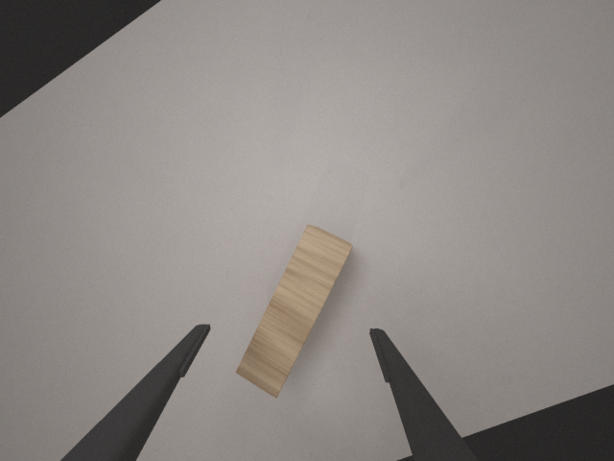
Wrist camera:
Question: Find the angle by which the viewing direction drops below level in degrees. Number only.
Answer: 81

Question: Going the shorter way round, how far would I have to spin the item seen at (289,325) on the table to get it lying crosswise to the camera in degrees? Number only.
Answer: 64

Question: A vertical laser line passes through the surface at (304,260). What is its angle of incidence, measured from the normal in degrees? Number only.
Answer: 0

